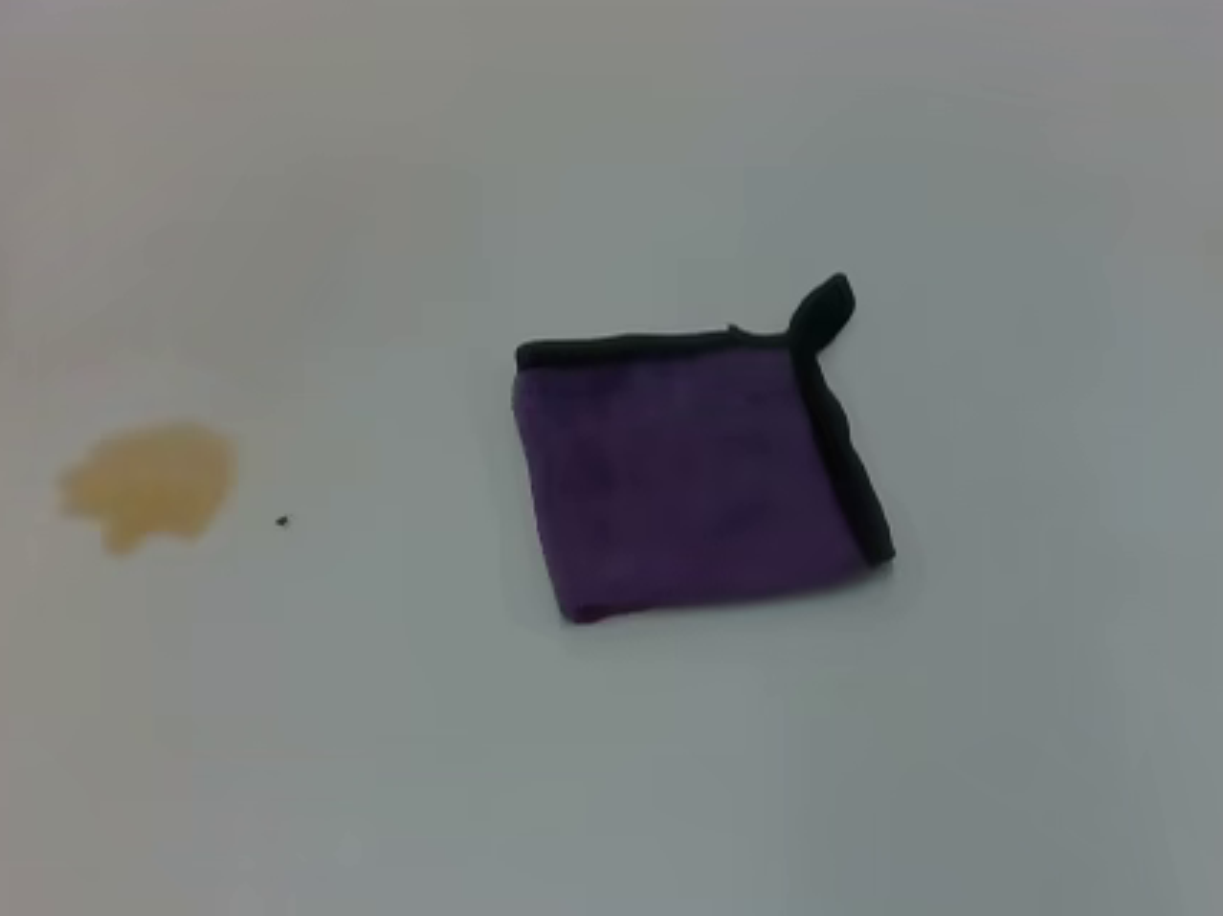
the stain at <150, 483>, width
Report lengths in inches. 2.3 inches
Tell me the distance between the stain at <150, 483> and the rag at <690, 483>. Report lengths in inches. 7.2 inches
